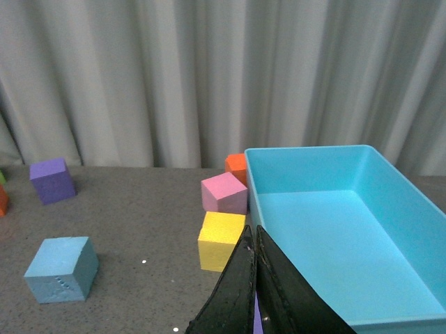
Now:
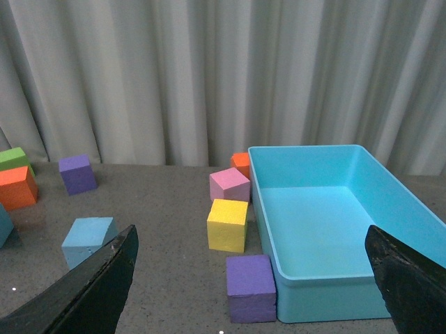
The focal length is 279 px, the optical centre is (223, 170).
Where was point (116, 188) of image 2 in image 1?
[97, 196]
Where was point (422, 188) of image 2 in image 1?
[436, 191]
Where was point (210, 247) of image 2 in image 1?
[203, 267]
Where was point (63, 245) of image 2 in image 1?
[26, 275]
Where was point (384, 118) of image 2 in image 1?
[394, 114]
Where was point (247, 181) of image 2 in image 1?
[244, 188]
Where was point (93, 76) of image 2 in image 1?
[67, 69]
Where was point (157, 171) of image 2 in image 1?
[144, 174]
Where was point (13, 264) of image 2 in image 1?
out of view
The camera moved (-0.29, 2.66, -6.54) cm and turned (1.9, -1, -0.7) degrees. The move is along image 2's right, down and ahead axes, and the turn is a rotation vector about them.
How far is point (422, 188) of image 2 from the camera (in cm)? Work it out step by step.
Same point in image 1: (436, 191)
Lens distortion: small
Corrected for the turn = (436, 191) rotated by (-1.9, 1, 0.7) degrees = (444, 203)
Shift in x = 444 − 422 = 22 px
Pixels from centre = 444 − 223 = 221 px
Depth = (focal length × move right − pixels from centre × move ahead) ÷ shift = (279 × (-0.29) − 221 × (-6.54)) ÷ 22 = (-80.91 − (-1445.34)) ÷ 22 = 1364.43 ÷ 22 = 62.0 cm
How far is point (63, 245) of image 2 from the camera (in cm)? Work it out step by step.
Same point in image 1: (26, 275)
Lens distortion: small
Corrected for the turn = (26, 275) rotated by (-1.9, 1, 0.7) degrees = (29, 282)
Shift in y = 282 − 245 = 37 px
Pixels from centre = 282 − 170 = 112 px
Depth = (focal length × move down − pixels from centre × move ahead) ÷ shift = (279 × 2.66 − 112 × (-6.54)) ÷ 37 = (742.14 − (-732.48)) ÷ 37 = 1474.62 ÷ 37 = 39.9 cm
